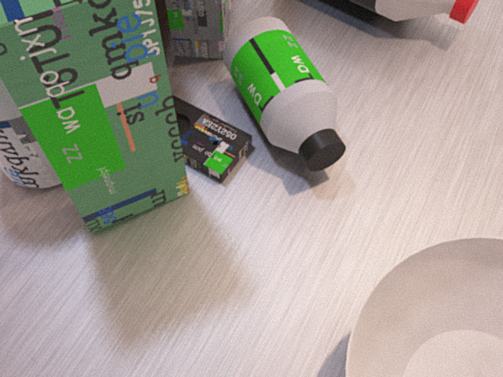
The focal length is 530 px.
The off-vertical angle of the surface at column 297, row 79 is 89 degrees.
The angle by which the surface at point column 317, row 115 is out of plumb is 55 degrees.
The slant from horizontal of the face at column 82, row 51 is 90 degrees.
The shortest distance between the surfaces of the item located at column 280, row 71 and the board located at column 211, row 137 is 0.9 cm.
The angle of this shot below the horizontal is 59 degrees.
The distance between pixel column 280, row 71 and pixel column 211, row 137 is 7.0 cm.
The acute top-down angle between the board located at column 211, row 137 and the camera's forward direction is 58 degrees.
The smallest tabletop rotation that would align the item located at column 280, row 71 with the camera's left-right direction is 65 degrees.
